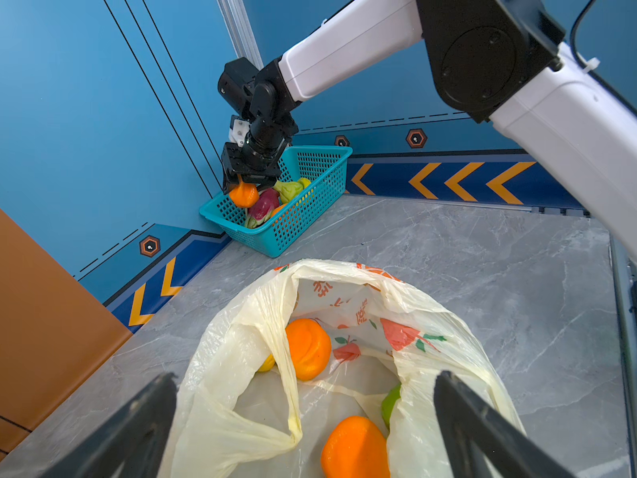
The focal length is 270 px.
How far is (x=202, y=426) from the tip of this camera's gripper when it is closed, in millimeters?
156

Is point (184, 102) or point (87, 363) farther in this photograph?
point (184, 102)

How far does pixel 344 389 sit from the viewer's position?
35.8 centimetres

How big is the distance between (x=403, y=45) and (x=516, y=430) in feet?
0.90

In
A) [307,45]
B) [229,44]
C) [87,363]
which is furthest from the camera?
[229,44]

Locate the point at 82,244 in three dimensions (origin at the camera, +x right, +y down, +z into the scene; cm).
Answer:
(-44.9, 0.9, 48.7)

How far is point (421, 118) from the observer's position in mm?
587

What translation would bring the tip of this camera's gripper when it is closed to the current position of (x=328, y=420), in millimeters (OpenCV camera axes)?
(17, 161, 242)

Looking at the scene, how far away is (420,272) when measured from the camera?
472 millimetres

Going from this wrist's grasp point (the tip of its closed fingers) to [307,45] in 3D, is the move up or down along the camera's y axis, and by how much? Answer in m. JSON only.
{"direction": "up", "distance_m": 0.251}

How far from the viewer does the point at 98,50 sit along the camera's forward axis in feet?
1.52

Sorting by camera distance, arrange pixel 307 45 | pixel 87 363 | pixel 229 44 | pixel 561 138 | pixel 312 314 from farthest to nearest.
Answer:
pixel 229 44
pixel 87 363
pixel 312 314
pixel 307 45
pixel 561 138

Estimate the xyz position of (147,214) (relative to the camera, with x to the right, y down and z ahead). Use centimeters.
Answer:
(-38.0, -5.1, 57.2)

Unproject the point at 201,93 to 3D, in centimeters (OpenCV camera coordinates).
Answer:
(-28.5, -33.0, 63.0)

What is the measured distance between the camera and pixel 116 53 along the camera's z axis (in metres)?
0.48

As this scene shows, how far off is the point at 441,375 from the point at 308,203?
52.0 cm

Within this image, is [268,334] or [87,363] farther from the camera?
[87,363]

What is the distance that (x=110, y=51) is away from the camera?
0.48 metres

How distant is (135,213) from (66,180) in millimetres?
123

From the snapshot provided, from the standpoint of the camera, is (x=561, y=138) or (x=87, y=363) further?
(x=87, y=363)

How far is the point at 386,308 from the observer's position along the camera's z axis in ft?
0.93

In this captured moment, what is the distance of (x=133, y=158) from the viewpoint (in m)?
0.54

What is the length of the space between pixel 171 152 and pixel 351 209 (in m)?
0.44

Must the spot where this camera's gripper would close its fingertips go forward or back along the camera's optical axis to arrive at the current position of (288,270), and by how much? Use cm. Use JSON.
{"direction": "forward", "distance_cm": 17.3}

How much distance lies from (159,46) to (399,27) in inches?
21.63

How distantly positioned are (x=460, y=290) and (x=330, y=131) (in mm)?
496

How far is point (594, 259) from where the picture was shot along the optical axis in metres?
0.41
